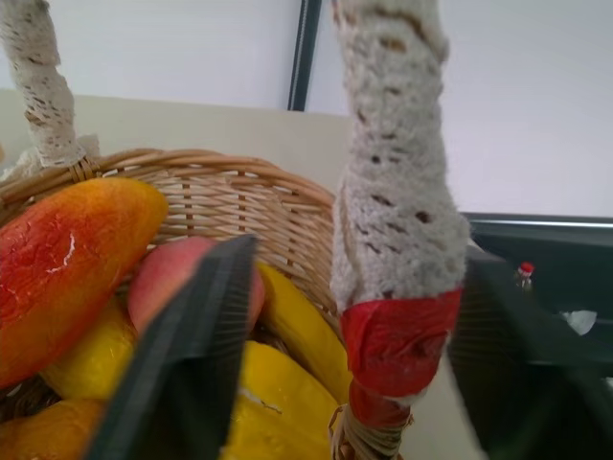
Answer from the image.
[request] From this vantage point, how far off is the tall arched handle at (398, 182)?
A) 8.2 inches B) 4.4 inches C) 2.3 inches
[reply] C)
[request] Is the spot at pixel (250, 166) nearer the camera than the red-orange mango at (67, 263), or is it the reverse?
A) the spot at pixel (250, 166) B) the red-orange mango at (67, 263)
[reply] B)
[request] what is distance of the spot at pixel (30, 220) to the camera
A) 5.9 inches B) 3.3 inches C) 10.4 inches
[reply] A)
